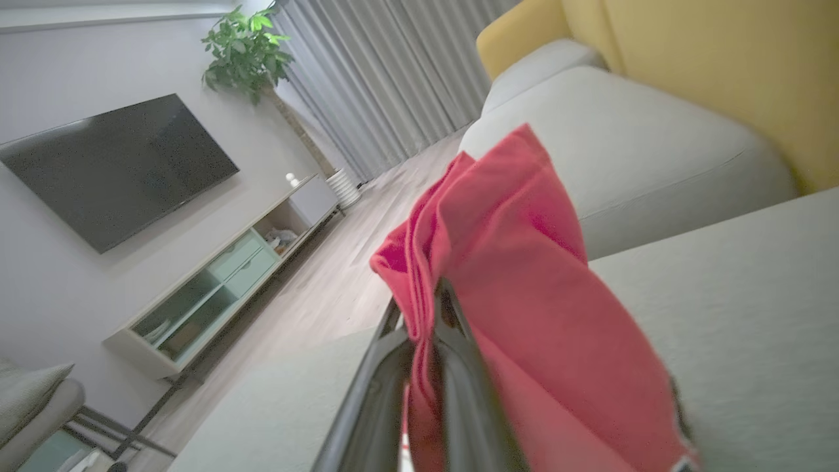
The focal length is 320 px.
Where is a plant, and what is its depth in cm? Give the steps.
Position in the image: (252, 61)
Edge pixels: (208, 85), (272, 33)
Size in pixels = √((272 - 208)² + (85 - 33)²) = 82 px
Physical size ≈ 72.5 cm
Distance = focal length × physical size / size in pixels = 320 × 72.5 / 82 = 282.9 cm
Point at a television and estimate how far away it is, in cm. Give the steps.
Position in the image: (115, 168)
Edge pixels: (91, 117), (153, 221)
Size in pixels = √((153 - 91)² + (221 - 117)²) = 121 px
Physical size ≈ 71.9 cm
Distance = focal length × physical size / size in pixels = 320 × 71.9 / 121 = 190.1 cm
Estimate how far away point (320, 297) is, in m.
1.805
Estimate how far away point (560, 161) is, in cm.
58.9
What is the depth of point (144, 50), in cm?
232.2
